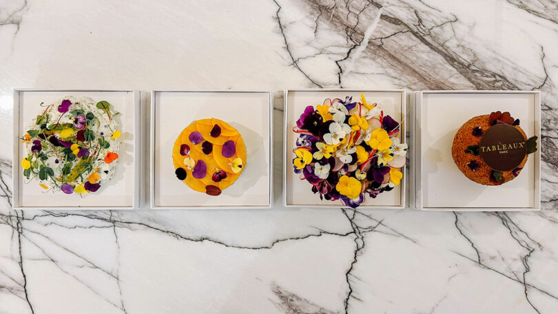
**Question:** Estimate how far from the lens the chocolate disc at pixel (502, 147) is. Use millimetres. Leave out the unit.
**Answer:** 415

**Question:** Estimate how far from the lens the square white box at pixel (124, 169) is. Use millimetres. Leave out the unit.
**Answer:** 465

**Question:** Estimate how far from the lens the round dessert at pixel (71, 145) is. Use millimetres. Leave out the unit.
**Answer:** 433

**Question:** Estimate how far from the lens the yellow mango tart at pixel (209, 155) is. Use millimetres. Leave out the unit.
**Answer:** 429

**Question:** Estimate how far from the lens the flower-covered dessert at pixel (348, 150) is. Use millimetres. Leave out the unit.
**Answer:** 396

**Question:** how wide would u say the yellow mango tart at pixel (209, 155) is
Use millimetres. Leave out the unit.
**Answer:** 86

